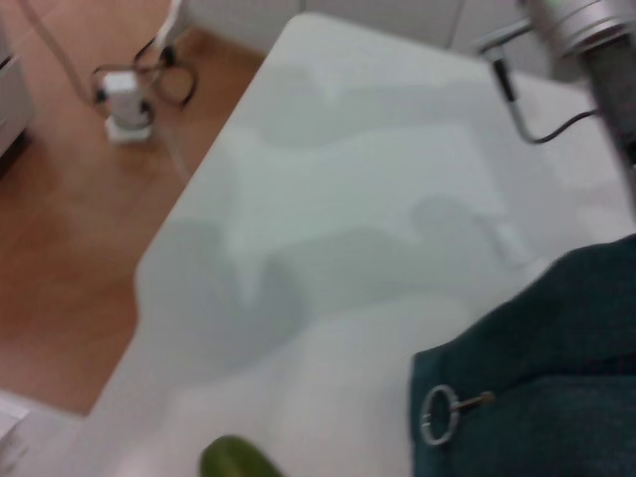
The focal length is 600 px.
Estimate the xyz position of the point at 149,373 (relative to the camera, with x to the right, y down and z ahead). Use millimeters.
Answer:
(-112, 84, 385)

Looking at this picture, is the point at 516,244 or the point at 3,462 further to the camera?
the point at 3,462

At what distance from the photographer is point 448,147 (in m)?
0.57

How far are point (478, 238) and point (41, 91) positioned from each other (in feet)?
4.54

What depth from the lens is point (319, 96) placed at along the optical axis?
0.57 metres

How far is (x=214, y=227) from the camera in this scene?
18.23 inches

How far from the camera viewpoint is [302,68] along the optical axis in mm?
595

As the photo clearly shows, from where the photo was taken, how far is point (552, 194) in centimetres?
55.5

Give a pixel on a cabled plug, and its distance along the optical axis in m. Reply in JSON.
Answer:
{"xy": [125, 98], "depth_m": 1.531}

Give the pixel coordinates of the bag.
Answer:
[557, 378]

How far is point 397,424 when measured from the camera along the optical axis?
396 mm

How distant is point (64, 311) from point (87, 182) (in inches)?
13.37

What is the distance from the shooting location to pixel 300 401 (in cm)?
39.3

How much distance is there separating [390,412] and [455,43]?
1.11 m

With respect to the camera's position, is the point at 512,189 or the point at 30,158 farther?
the point at 30,158

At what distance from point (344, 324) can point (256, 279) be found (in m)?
0.07

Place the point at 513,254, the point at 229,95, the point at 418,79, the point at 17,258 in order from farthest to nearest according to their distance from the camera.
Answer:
the point at 229,95, the point at 17,258, the point at 418,79, the point at 513,254

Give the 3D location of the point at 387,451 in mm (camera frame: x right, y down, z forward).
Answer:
(39, 133, 383)

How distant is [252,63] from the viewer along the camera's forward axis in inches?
69.96
